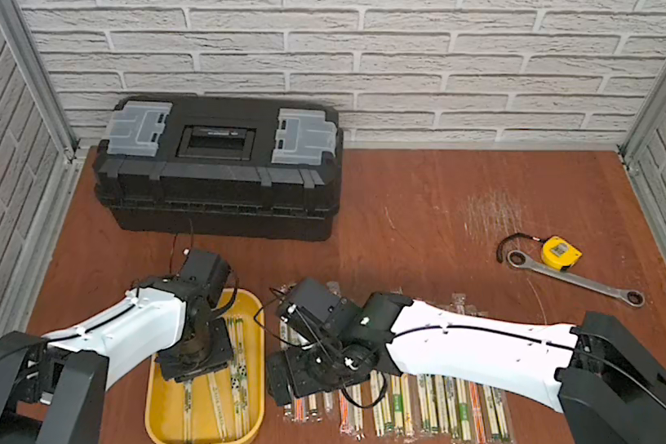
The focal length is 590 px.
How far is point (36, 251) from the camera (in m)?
1.121
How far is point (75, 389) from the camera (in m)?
0.464
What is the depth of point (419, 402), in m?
0.891
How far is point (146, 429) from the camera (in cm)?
80.3
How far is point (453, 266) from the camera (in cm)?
105.0
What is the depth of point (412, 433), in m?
0.864
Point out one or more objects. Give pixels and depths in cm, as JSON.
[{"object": "silver metal wrench", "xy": [521, 260], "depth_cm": 105.3}]
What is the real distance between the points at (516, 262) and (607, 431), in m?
0.602
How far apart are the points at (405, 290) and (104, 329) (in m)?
0.580
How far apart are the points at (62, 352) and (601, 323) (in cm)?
45.8
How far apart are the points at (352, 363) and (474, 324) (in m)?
0.136
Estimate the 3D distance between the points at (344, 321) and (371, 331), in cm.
6.7
